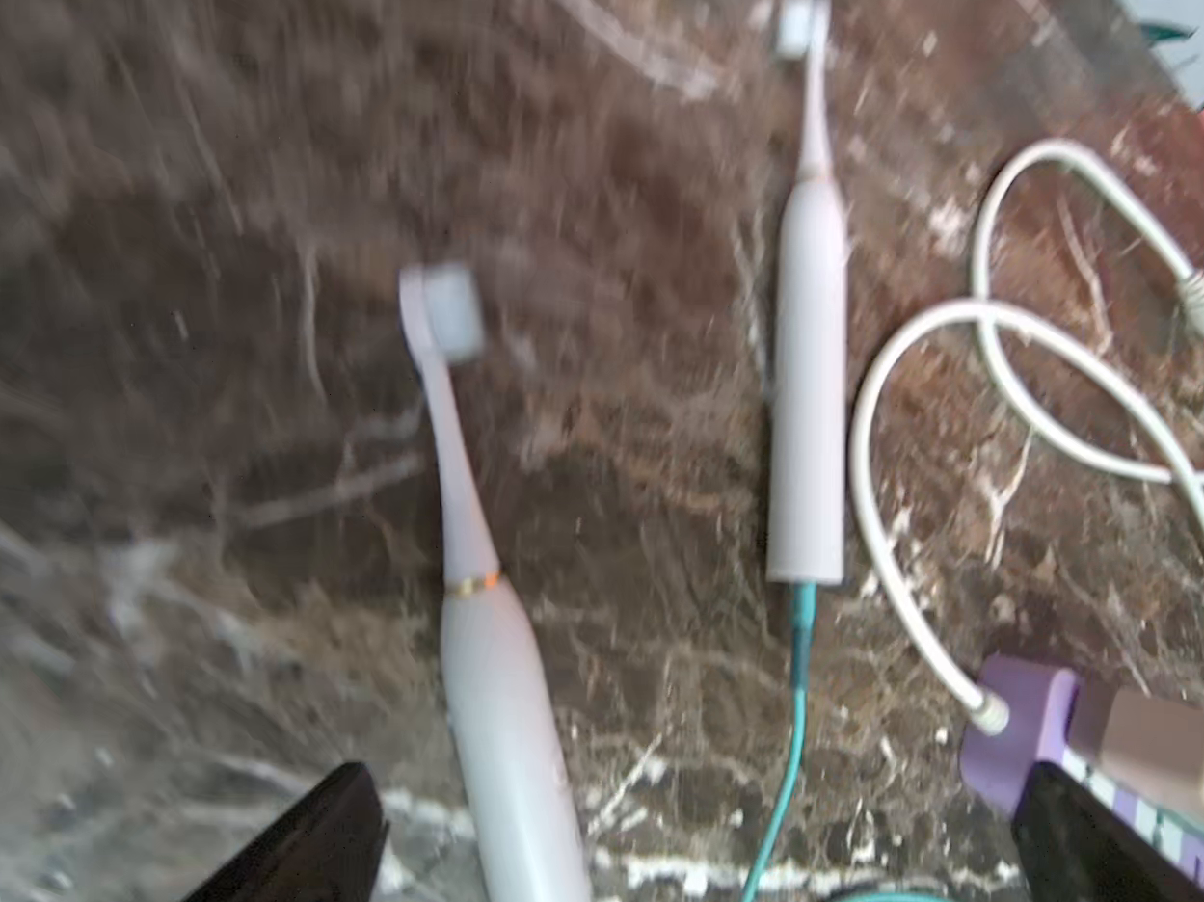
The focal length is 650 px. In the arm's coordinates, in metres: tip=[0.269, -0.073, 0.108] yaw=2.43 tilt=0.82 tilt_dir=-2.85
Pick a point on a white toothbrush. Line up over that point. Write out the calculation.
White toothbrush: at (500, 713)
Spot straight below the gripper: (530, 698)
Error right in the image: about -0.007 m
Error up in the image: about -0.003 m
Image right, in the arm's axes = (cos(yaw), sin(yaw)) = (cos(2.43), sin(2.43)) = (-0.757, 0.653)
Image up, in the arm's axes = (-sin(yaw), cos(yaw)) = (-0.653, -0.757)
Move = error right * image right + error up * image up = -0.007 * (-0.757, 0.653) + (-0.003) * (-0.653, -0.757) = (0.007, -0.002) m
Target = tip + move = (0.269, -0.073) + (0.007, -0.002) = (0.276, -0.075) m
Distance to move = sqrt(0.007^2 + (-0.002)^2) = 0.007 m
Lined up to begin with (within 0.02 m)? 0.007 < 0.02, so yes
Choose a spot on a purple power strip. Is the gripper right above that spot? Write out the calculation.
Purple power strip: at (1040, 689)
Spot straight below the gripper: (530, 698)
Error right in the image: about 0.187 m
Error up in the image: about -0.012 m
Image right, in the arm's axes = (cos(yaw), sin(yaw)) = (cos(2.43), sin(2.43)) = (-0.757, 0.653)
Image up, in the arm's axes = (-sin(yaw), cos(yaw)) = (-0.653, -0.757)
Move = error right * image right + error up * image up = 0.187 * (-0.757, 0.653) + (-0.012) * (-0.653, -0.757) = (-0.134, 0.131) m
Target = tip + move = (0.269, -0.073) + (-0.134, 0.131) = (0.135, 0.058) m
Distance to move = sqrt((-0.134)^2 + 0.131^2) = 0.187 m
Lined up (within 0.02 m)? 0.187 >= 0.02, so no
